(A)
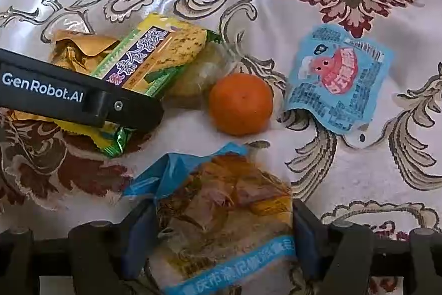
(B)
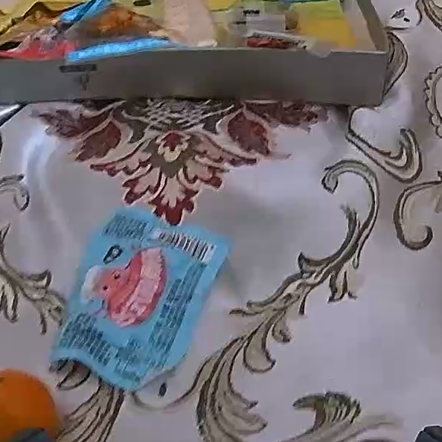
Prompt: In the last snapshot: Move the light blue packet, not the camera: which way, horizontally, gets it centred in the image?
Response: right

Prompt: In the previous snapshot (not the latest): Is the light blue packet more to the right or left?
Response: right

